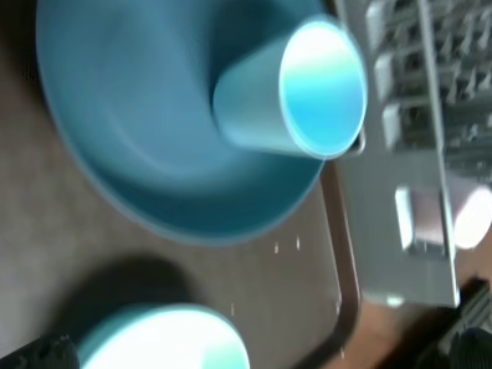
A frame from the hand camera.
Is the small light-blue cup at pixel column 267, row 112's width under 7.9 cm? no
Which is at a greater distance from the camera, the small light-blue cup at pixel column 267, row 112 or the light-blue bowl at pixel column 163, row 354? the light-blue bowl
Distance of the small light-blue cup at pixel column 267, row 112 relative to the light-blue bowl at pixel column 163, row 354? 17.3 cm
